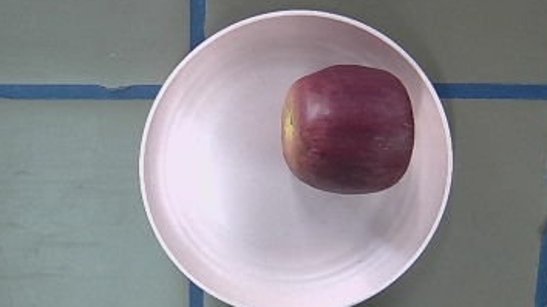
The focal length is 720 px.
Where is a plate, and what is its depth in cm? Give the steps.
Position in the image: (271, 244)
Edges: (139, 164), (451, 164)
Apparent size = 451 - 139 = 312 px
Real size ≈ 19.6 cm
Distance from the camera = focal length · real size / apparent size = 720 · 19.6 / 312 = 45.2 cm
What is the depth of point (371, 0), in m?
0.458
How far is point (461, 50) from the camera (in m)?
0.463
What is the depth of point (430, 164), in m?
0.459
